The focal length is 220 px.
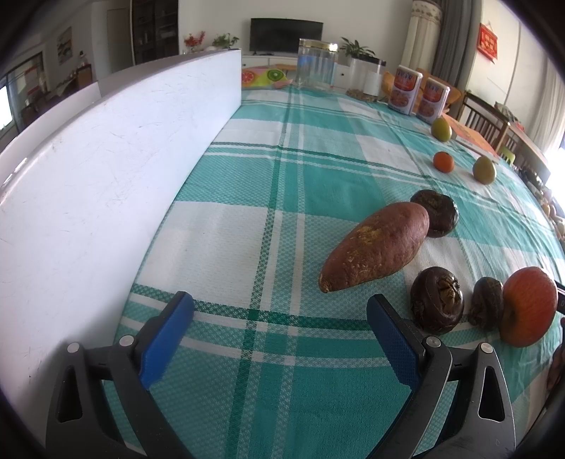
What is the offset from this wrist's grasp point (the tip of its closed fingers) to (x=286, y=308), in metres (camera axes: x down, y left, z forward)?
(0.007, -0.004, -0.013)

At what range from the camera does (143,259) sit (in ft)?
0.417

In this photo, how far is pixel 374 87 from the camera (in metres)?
0.391

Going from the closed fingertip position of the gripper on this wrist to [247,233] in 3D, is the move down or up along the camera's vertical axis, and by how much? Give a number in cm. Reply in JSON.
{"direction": "up", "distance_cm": 3.5}

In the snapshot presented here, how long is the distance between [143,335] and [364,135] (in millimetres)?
328

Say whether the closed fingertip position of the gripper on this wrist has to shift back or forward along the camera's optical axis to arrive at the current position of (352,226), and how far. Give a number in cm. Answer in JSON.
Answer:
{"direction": "forward", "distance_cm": 2.9}

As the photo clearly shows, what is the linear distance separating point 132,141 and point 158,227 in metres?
0.068

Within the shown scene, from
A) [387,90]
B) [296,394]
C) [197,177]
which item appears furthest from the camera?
[387,90]

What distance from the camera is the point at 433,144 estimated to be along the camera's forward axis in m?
0.314

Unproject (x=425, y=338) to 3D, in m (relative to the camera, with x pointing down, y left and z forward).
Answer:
(0.043, -0.060, 0.067)

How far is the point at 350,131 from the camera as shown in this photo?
27.7 cm

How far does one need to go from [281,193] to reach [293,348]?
0.118 metres

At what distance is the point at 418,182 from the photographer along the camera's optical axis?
0.212 meters

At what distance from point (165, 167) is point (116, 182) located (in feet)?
0.178

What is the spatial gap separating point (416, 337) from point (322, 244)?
0.292 feet

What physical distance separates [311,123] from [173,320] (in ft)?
0.960

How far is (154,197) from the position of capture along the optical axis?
133 mm

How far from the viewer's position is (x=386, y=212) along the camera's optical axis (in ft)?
0.408

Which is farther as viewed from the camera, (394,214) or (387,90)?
(387,90)

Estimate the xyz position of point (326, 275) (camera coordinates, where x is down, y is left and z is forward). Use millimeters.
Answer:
(22, -24, 111)

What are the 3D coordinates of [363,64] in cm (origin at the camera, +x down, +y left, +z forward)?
(-38.5, -19.0, 35.8)

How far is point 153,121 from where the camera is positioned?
10.9cm

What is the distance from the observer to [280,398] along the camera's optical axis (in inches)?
3.35

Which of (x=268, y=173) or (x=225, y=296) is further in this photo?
(x=268, y=173)

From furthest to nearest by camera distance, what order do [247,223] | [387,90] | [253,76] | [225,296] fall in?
[387,90], [253,76], [247,223], [225,296]

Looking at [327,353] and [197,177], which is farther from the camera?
[197,177]

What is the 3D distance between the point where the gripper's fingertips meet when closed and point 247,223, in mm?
53
